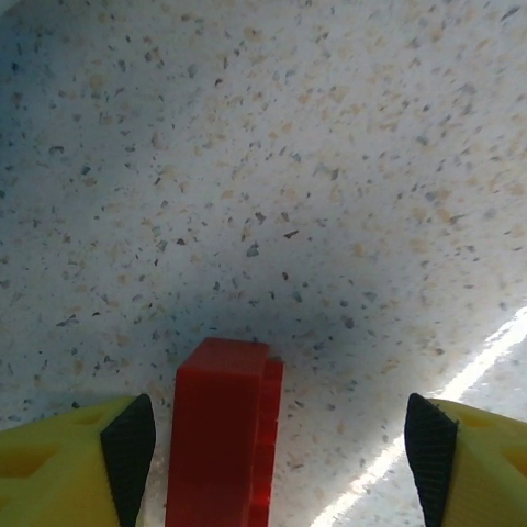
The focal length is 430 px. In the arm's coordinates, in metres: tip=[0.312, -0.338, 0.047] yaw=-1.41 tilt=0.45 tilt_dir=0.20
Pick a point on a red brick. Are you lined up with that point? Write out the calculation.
Red brick: at (221, 440)
Going straight down, the gripper lands at: (281, 402)
Offset right in the image ≈ -0.013 m
Offset up in the image ≈ -0.005 m
Image right, in the arm's axes = (cos(yaw), sin(yaw)) = (cos(-1.41), sin(-1.41)) = (0.160, -0.987)
Image up, in the arm's axes = (-sin(yaw), cos(yaw)) = (0.987, 0.160)
Move = offset right × image right + offset up × image up = -0.013 × (0.160, -0.987) + (-0.005) × (0.987, 0.160) = (-0.007, 0.012) m
Target = tip + move = (0.312, -0.338) + (-0.007, 0.012) = (0.305, -0.326) m
Length of the move = √((-0.007)² + 0.012²) = 0.014 m
Lined up (within 0.02 m)? 0.014 < 0.02, so yes
